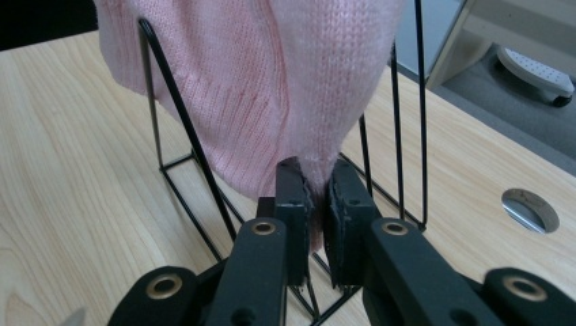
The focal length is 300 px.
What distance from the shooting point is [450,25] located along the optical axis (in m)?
1.169

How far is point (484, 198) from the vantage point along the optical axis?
285 millimetres

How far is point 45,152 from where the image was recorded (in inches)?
11.26

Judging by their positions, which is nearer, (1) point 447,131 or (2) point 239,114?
(2) point 239,114

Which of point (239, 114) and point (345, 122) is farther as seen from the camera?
point (239, 114)

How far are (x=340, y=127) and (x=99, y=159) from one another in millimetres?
281

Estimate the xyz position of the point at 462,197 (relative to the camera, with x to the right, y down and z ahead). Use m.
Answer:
(0.170, 0.034, 0.285)

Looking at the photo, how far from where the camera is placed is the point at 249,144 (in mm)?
140

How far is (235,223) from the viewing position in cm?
25.1

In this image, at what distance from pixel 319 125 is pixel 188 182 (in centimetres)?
21.7

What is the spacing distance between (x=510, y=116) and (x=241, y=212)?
1510 millimetres

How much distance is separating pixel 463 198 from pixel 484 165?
0.200 ft

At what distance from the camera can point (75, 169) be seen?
276 millimetres

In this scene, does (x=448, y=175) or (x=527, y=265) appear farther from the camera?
(x=448, y=175)

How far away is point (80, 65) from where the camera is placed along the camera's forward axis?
381mm

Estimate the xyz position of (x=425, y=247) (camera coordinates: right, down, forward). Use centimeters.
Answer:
(3.0, 1.8, 6.3)

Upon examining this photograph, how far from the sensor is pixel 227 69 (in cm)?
12.7

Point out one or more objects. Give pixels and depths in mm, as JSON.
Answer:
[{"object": "hem", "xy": [315, 174], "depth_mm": 93}]
